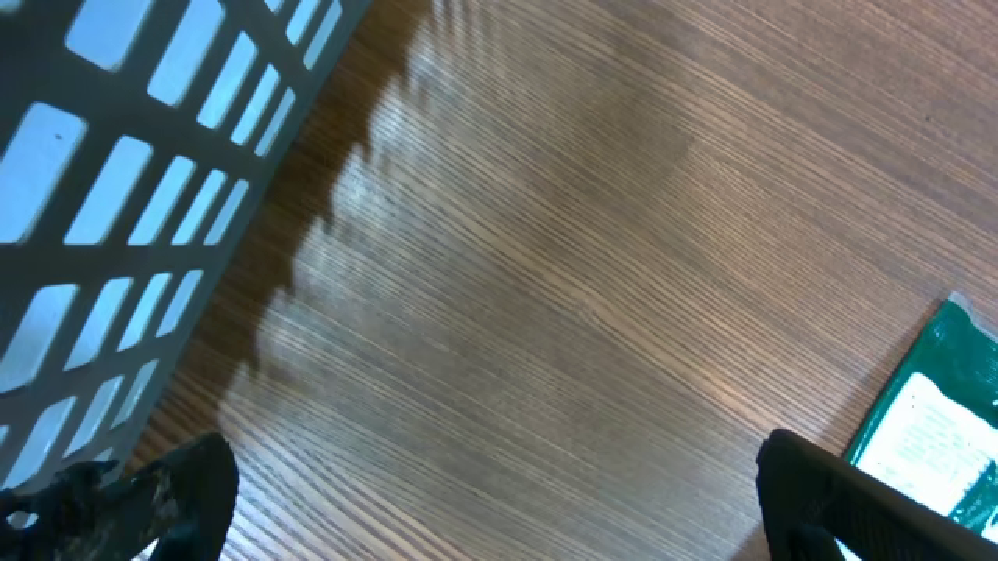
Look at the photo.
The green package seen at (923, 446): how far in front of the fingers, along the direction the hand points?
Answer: About 4.2 in
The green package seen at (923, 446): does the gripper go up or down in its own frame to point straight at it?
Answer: Down
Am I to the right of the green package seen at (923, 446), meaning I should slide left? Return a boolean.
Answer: False
